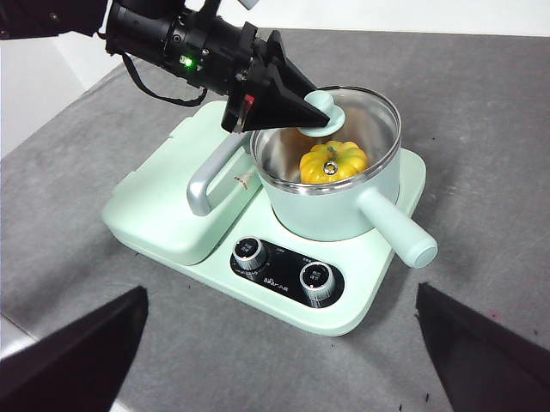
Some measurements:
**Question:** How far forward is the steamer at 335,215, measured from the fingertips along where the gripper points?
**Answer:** Roughly 9.9 inches

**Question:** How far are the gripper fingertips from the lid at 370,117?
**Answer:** Roughly 13.2 inches

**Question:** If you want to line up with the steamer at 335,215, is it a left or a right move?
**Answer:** Right

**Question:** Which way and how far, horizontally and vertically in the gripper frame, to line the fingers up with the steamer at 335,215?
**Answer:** 2.1 inches to the right and 3.1 inches down

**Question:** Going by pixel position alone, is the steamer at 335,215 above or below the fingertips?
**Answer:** Above

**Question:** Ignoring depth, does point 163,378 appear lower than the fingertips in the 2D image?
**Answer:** Yes

